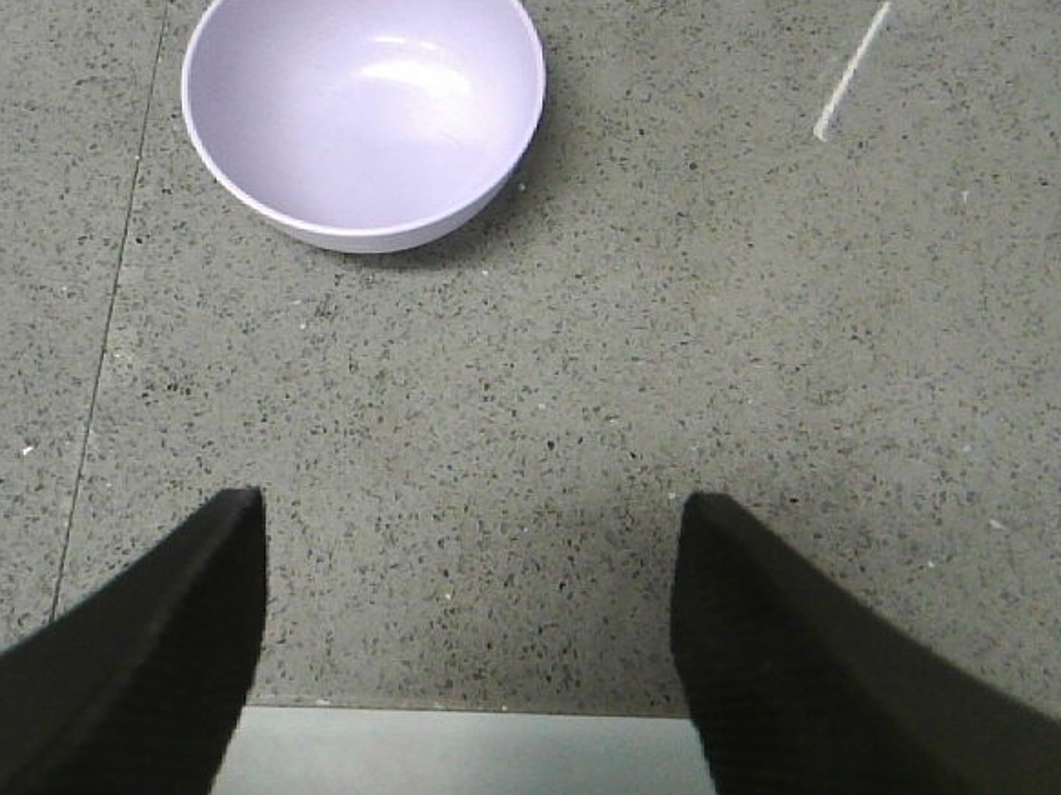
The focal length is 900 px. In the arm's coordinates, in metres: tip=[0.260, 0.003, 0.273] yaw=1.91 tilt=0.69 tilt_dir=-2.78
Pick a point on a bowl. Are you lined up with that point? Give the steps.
Bowl: at (363, 82)
Spot straight below the gripper: (474, 601)
Error right in the image ≈ -0.050 m
Error up in the image ≈ 0.211 m
Image right, in the arm's axes = (cos(yaw), sin(yaw)) = (cos(1.91), sin(1.91)) = (-0.333, 0.943)
Image up, in the arm's axes = (-sin(yaw), cos(yaw)) = (-0.943, -0.333)
Move = error right * image right + error up * image up = -0.050 * (-0.333, 0.943) + 0.211 * (-0.943, -0.333) = (-0.182, -0.117) m
Goal = tip + move = (0.260, 0.003) + (-0.182, -0.117) = (0.078, -0.114) m
Distance to move = sqrt((-0.182)^2 + (-0.117)^2) = 0.216 m
Lined up (within 0.02 m)? 0.216 >= 0.02, so no
